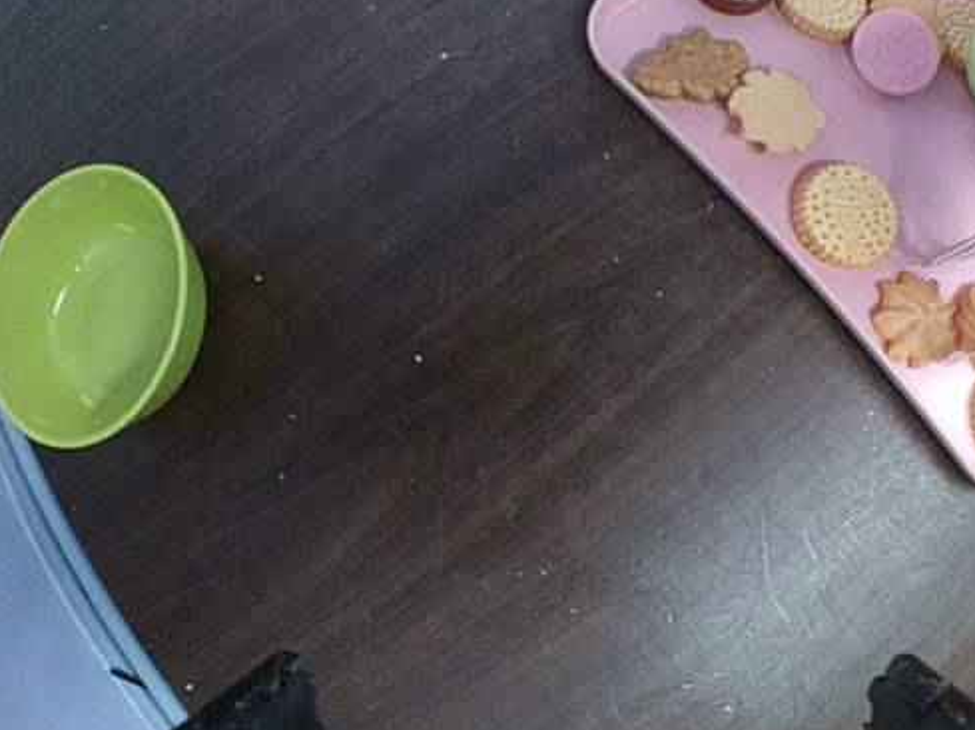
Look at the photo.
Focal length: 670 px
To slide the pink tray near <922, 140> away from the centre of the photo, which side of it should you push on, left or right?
left
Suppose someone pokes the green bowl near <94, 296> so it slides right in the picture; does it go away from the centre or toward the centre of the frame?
toward the centre
